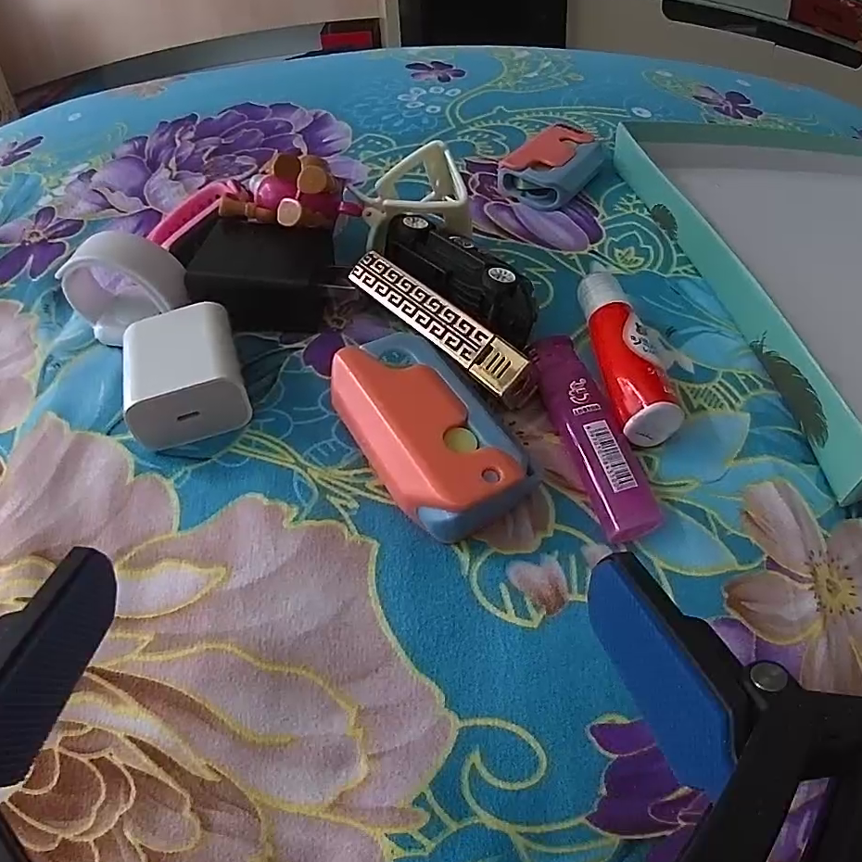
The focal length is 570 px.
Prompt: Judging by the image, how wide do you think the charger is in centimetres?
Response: roughly 4.0 centimeters

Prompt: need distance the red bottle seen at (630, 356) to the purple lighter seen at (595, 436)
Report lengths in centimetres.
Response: roughly 3.1 centimeters

